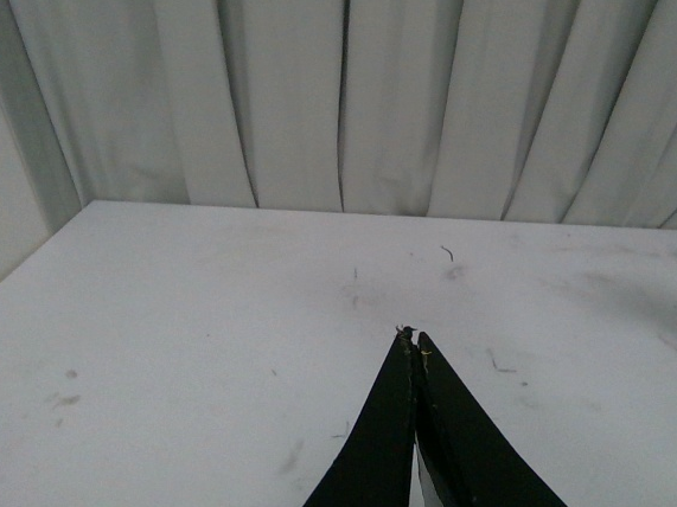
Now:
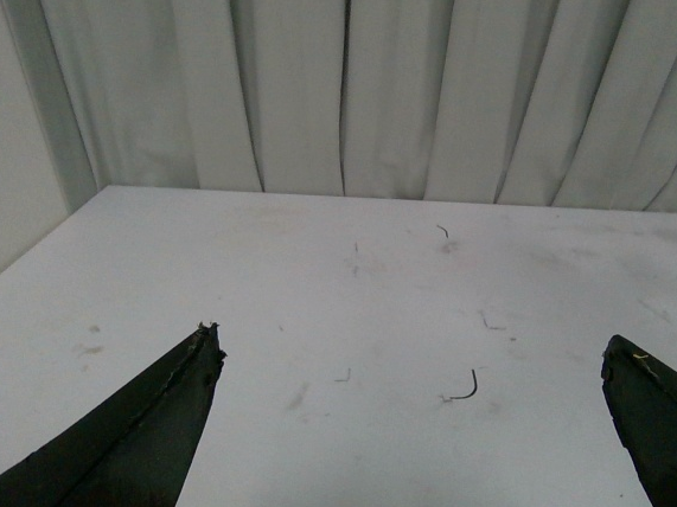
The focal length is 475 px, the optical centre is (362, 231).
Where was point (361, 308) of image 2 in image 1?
[360, 346]
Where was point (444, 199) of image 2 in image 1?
[448, 215]
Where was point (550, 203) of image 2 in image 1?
[561, 220]
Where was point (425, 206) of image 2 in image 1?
[428, 224]
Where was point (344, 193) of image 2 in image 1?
[342, 210]
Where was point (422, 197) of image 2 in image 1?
[426, 213]
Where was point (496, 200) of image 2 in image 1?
[503, 217]
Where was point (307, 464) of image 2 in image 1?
out of view
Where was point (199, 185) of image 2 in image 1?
[189, 200]
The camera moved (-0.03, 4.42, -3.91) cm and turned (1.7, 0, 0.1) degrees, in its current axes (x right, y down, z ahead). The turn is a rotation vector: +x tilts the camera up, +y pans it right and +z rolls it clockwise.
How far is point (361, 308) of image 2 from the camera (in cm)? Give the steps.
In image 1: (360, 346)
Lens distortion: small
With the camera's turn undone = (360, 346) rotated by (-1.7, 0, -0.1) degrees = (360, 361)
Parallax in y = 361 − 308 = 53 px
Pixels from centre = 361 − 231 = 130 px
Depth = (focal length × move down − pixels from centre × move ahead) / parallax = (475 × 4.42 − 130 × (-3.91)) / 53 = (2099.5 − (-508.3)) / 53 = 2607.8 / 53 = 49.2 cm
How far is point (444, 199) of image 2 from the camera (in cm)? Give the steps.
In image 1: (448, 215)
Lens distortion: small
With the camera's turn undone = (448, 215) rotated by (-1.7, 0, -0.1) degrees = (448, 229)
Parallax in y = 229 − 199 = 30 px
Pixels from centre = 229 − 231 = -2 px
Depth = (focal length × move down − pixels from centre × move ahead) / parallax = (475 × 4.42 − (-2) × (-3.91)) / 30 = (2099.5 − 7.82) / 30 = 2091.68 / 30 = 69.7 cm
